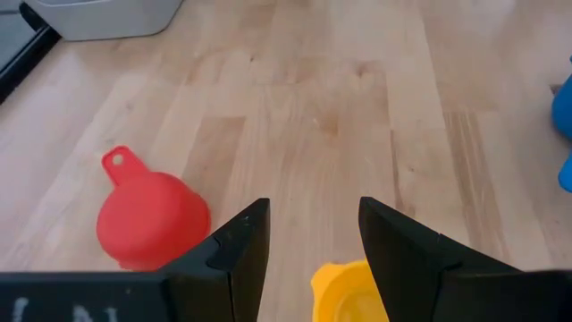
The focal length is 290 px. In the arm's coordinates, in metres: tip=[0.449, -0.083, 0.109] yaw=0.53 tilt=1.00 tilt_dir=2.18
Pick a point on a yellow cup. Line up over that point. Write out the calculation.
Yellow cup: pixel (349, 302)
Where the gripper would land: (321, 274)
Error right in the picture ≈ 0.015 m
Error up in the picture ≈ -0.012 m
Picture right, in the arm's axes = (cos(yaw), sin(yaw)) = (cos(0.53), sin(0.53)) = (0.863, 0.506)
Picture up, in the arm's axes = (-sin(yaw), cos(yaw)) = (-0.506, 0.863)
Move = error right · picture right + error up · picture up = 0.015 · (0.863, 0.506) + (-0.012) · (-0.506, 0.863) = (0.019, -0.003) m
Goal = tip + move = (0.449, -0.083) + (0.019, -0.003) = (0.468, -0.086) m
Length of the move = √(0.019² + (-0.003)²) = 0.019 m
Lined up before the move (within 0.02 m)? 0.019 < 0.02, so yes
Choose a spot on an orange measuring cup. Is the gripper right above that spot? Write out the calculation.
Orange measuring cup: pixel (154, 219)
Where the gripper would land: (321, 274)
Error right in the picture ≈ -0.110 m
Error up in the picture ≈ 0.037 m
Picture right, in the arm's axes = (cos(yaw), sin(yaw)) = (cos(0.53), sin(0.53)) = (0.863, 0.506)
Picture up, in the arm's axes = (-sin(yaw), cos(yaw)) = (-0.506, 0.863)
Move = error right · picture right + error up · picture up = -0.110 · (0.863, 0.506) + 0.037 · (-0.506, 0.863) = (-0.114, -0.024) m
Goal = tip + move = (0.449, -0.083) + (-0.114, -0.024) = (0.335, -0.107) m
Length of the move = √((-0.114)² + (-0.024)²) = 0.116 m
Lined up (within 0.02 m)? 0.116 ≥ 0.02, so no
